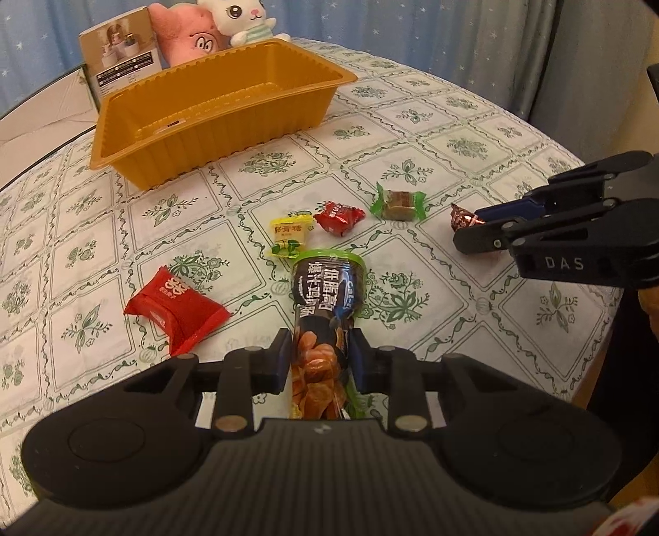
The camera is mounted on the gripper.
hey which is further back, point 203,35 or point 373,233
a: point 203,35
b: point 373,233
a: point 203,35
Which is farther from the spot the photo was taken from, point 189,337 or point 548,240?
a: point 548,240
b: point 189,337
b: point 189,337
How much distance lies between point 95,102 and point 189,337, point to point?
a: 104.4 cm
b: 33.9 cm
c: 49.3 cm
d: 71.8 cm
c: 49.3 cm
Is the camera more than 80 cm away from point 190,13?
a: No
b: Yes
a: No
